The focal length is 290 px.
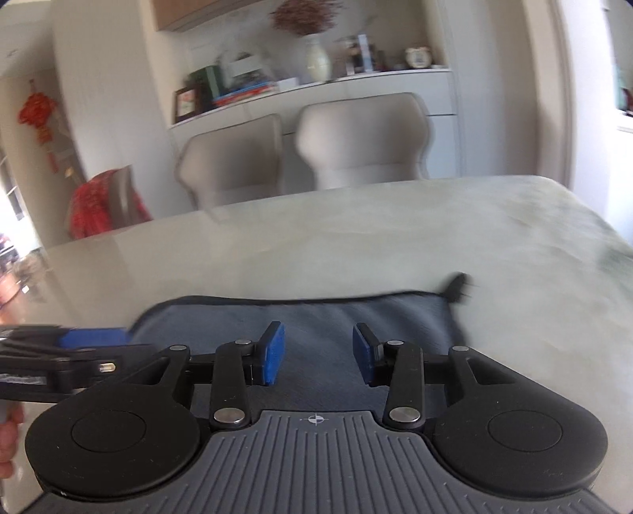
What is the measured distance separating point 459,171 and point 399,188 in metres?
0.832

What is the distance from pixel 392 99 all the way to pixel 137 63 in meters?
1.166

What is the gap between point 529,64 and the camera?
2.439 ft

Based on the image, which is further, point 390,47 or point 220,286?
point 390,47

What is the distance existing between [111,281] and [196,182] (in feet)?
2.470

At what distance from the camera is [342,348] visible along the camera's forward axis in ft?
0.613

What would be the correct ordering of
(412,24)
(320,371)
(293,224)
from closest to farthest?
(320,371) → (293,224) → (412,24)

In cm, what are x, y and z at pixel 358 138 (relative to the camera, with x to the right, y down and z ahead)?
(13.4, -40.9, 91.1)

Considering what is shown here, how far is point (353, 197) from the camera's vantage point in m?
0.426

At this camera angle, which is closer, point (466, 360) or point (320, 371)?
point (466, 360)

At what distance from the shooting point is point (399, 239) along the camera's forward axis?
304 mm

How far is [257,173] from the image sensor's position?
99.5cm

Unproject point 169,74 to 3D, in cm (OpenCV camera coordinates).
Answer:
(-72.8, -92.3, 110.0)

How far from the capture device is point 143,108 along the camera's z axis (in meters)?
1.088

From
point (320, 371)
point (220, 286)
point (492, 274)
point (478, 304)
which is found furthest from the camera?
point (220, 286)

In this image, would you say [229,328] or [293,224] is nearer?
[229,328]

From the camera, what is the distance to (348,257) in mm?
294

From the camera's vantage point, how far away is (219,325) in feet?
0.760

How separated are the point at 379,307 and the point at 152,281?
0.289 metres

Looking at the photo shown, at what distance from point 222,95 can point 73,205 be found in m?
0.859

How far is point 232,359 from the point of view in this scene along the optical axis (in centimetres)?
8.2

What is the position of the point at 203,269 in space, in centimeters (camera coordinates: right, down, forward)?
(-13.7, 0.8, 33.6)

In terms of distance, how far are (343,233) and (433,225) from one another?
0.103 metres
